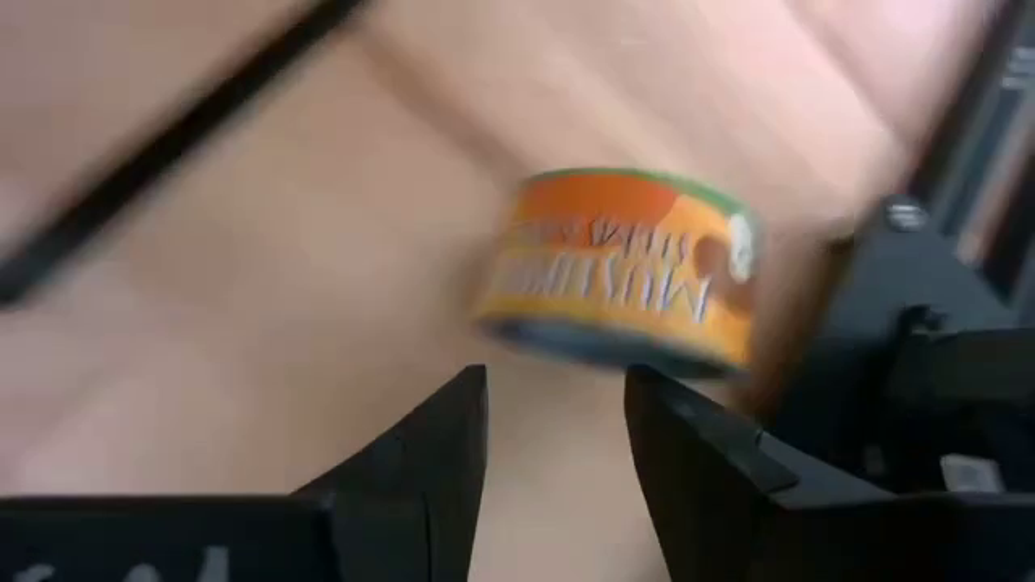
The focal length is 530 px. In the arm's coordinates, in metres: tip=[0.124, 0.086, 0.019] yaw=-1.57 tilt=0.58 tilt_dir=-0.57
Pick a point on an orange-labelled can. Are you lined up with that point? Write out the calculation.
Orange-labelled can: pixel (623, 265)
Spot straight below the gripper: (502, 378)
Error right in the picture ~ 0.004 m
Error up in the picture ~ 0.022 m
Picture right, in the arm's axes = (cos(yaw), sin(yaw)) = (cos(-1.57), sin(-1.57)) = (0.001, -1.000)
Picture up, in the arm's axes = (-sin(yaw), cos(yaw)) = (1.000, 0.001)
Move = error right * picture right + error up * picture up = 0.004 * (0.001, -1.000) + 0.022 * (1.000, 0.001) = (0.022, -0.004) m
New position = tip + move = (0.124, 0.086) + (0.022, -0.004) = (0.146, 0.082) m
Length of the move = sqrt(0.022**2 + (-0.004)**2) = 0.022 m
Lined up (within 0.02 m)? 0.022 >= 0.02, so no
